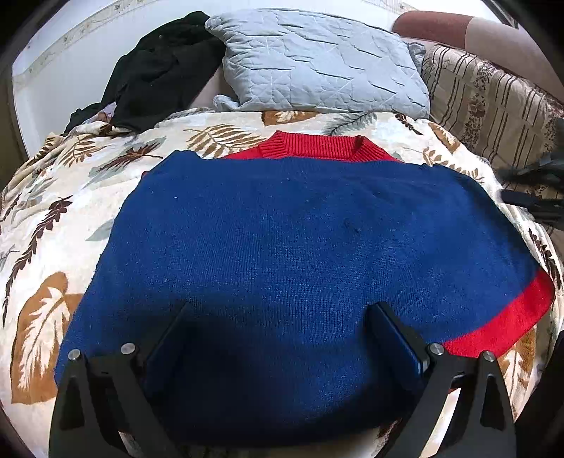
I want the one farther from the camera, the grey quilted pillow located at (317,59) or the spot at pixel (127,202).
The grey quilted pillow located at (317,59) is further.
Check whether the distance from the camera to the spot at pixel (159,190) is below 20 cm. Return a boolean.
True
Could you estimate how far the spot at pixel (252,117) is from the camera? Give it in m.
Maybe 0.356 m.
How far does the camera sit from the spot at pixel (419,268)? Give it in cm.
Roughly 11.2 cm.
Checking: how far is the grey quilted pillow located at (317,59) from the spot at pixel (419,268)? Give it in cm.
About 46.8 cm.
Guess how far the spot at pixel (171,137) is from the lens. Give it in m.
0.308 m or so.
